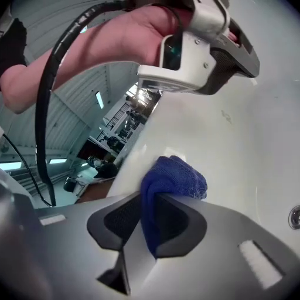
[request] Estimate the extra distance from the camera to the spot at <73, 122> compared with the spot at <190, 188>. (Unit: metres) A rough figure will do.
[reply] about 2.7 m
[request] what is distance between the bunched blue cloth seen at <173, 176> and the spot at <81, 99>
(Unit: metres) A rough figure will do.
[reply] about 3.9 m
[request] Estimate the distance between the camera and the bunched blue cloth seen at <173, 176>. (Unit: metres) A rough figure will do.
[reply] about 0.1 m
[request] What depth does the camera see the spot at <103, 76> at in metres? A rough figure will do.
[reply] about 2.6 m
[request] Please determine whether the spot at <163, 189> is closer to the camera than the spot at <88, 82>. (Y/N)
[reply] Y
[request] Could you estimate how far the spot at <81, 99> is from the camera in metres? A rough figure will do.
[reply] about 2.4 m
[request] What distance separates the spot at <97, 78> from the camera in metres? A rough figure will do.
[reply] about 2.3 m
